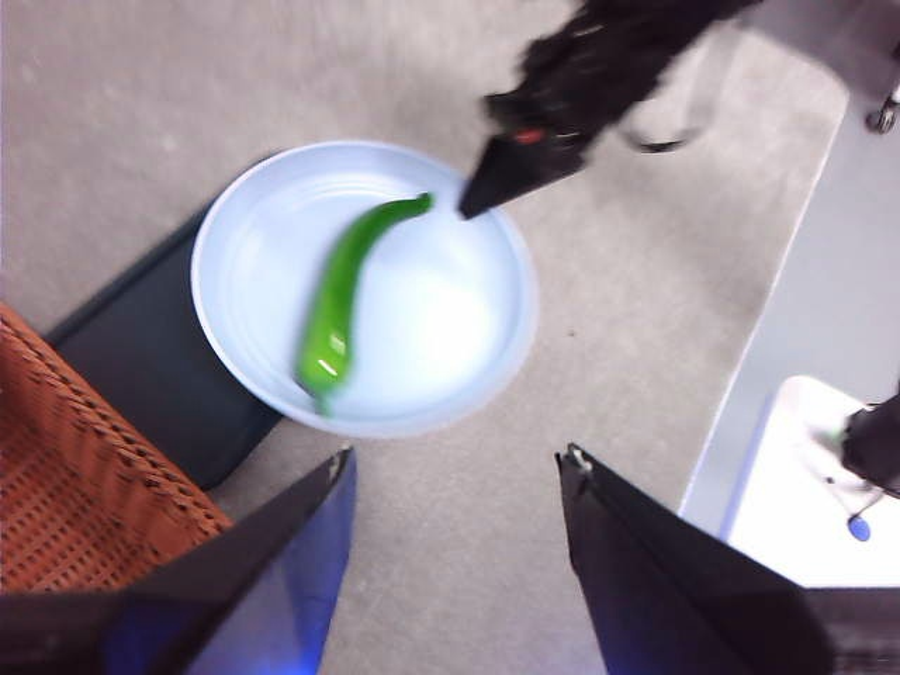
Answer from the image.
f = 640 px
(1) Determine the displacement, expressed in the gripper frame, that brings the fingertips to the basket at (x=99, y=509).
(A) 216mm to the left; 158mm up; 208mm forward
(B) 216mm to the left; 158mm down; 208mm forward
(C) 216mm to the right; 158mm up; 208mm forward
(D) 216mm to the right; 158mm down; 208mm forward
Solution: (B)
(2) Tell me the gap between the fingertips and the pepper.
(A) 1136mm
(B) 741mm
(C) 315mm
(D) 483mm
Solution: (C)
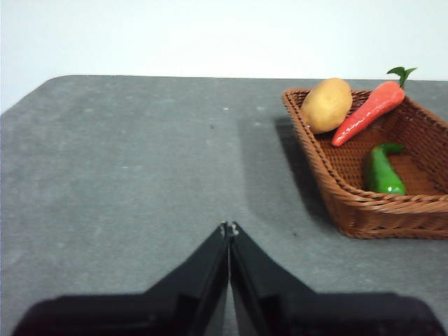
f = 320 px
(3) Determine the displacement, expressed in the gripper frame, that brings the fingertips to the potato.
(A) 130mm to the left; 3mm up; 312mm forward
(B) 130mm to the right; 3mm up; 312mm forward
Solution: (B)
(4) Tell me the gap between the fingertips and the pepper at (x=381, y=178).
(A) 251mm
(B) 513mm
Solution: (A)
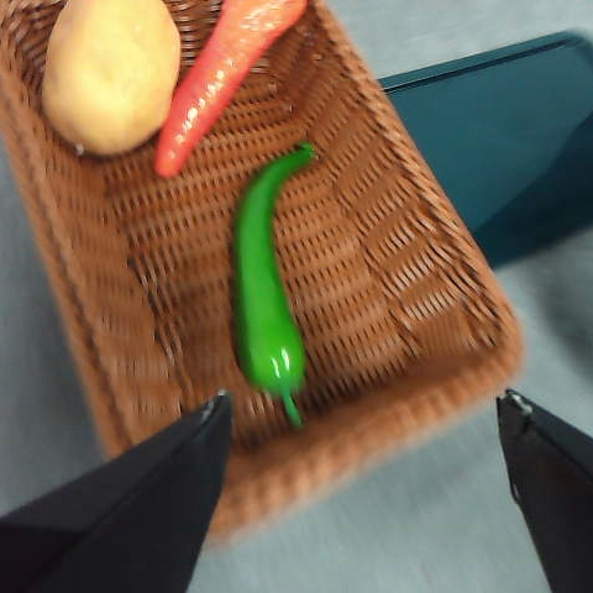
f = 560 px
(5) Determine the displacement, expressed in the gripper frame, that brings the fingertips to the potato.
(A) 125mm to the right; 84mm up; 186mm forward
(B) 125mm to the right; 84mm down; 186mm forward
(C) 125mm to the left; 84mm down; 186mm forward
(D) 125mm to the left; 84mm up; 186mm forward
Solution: (D)
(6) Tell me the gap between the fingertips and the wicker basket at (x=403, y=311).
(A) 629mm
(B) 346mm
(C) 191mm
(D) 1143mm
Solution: (C)
